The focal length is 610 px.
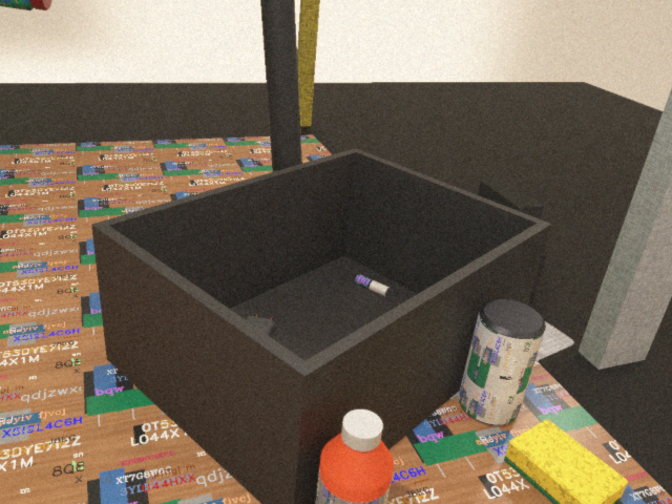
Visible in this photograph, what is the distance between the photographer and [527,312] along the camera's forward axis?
625mm

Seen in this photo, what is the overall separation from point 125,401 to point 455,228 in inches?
17.36

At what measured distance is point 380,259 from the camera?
89.0cm

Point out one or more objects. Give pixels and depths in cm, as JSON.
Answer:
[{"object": "battery", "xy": [372, 286], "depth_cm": 84.9}, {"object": "bottle", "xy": [356, 463], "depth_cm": 45.4}, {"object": "can", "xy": [501, 361], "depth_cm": 60.7}, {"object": "sponge", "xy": [563, 467], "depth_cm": 57.3}]

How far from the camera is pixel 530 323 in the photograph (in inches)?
23.90

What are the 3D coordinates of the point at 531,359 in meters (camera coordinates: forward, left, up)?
(0.612, -0.195, -0.107)

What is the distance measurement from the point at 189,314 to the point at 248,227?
9.73 inches

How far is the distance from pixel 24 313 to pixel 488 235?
1.893ft

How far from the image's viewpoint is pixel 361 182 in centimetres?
86.9

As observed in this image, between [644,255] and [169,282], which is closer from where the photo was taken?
[169,282]

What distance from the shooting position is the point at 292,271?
0.857 meters

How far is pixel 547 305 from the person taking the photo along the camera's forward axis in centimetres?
247.0

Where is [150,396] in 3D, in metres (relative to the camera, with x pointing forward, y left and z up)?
(0.633, 0.192, -0.150)

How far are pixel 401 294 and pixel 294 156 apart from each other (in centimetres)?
24.1

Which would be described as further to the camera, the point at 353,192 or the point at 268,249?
the point at 353,192

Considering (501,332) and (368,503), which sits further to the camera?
(501,332)

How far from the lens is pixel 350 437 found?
17.70 inches

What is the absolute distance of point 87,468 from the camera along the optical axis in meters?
0.555
